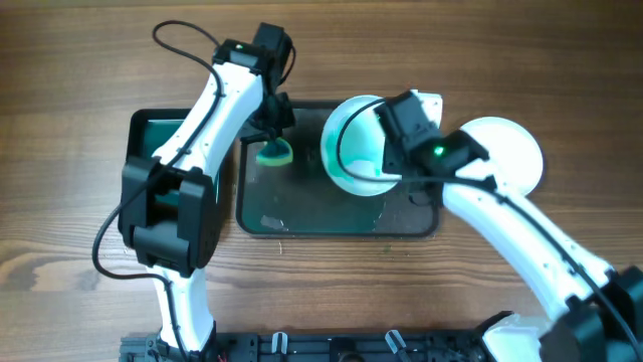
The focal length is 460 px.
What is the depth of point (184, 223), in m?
0.487
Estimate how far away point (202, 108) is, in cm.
54.2
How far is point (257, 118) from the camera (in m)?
0.729
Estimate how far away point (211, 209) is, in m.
0.505
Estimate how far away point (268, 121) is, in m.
0.748
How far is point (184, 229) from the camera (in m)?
0.490
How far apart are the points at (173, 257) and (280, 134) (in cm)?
34.2
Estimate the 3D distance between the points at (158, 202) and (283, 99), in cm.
33.2
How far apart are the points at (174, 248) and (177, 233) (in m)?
0.022
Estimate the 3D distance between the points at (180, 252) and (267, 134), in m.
0.323
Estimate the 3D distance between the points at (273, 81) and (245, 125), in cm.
15.9
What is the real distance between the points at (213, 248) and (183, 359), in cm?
24.0
